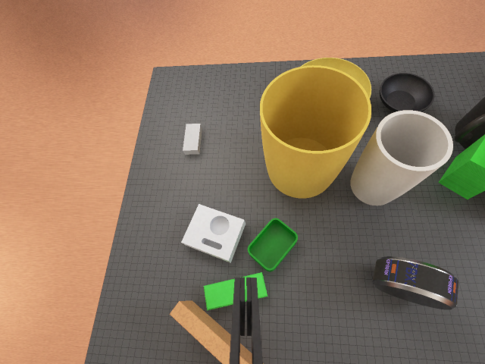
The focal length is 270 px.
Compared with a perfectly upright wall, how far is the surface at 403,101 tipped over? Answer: 90°
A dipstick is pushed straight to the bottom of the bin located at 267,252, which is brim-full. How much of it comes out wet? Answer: 2.0 cm
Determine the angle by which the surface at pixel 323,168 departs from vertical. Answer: 1°
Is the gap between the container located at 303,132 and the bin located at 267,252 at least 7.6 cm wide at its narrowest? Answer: nope
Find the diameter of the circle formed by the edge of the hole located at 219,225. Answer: 2.9 cm
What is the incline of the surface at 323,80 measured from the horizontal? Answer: 90°
